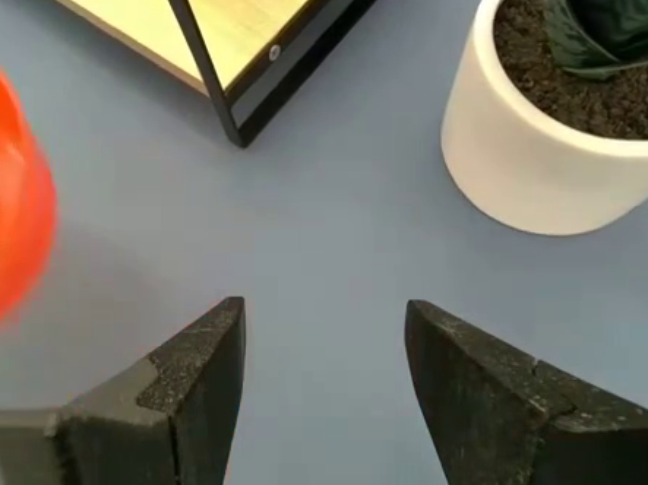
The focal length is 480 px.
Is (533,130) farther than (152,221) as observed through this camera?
No

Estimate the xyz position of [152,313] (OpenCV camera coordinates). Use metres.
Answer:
(-0.082, 0.034, 0.223)

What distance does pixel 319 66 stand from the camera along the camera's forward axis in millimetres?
265

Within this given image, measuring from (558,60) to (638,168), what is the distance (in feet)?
0.15

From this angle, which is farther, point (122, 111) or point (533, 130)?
point (122, 111)

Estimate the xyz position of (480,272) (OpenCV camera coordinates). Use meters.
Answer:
(0.070, 0.013, 0.222)

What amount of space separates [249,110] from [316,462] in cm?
17.5

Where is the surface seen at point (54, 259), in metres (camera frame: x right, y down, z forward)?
(-0.139, 0.009, 0.235)

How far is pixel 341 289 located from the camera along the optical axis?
0.730 ft

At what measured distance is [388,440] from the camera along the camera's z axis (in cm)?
20.0

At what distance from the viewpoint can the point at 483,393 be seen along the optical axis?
0.07 metres

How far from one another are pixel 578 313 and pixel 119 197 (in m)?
0.23

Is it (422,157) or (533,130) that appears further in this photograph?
(422,157)

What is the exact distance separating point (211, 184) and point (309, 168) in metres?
0.05

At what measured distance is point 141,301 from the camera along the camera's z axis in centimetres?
22.5

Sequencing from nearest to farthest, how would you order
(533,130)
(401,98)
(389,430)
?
(533,130) → (389,430) → (401,98)

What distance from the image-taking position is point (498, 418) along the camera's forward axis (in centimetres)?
7.0

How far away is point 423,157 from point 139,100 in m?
0.16

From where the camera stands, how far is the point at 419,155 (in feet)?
0.80

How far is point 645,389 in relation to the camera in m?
0.20

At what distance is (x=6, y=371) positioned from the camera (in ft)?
0.71

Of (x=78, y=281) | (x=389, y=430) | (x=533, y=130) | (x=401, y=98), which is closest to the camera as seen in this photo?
(x=533, y=130)

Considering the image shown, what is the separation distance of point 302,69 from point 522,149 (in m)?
0.13
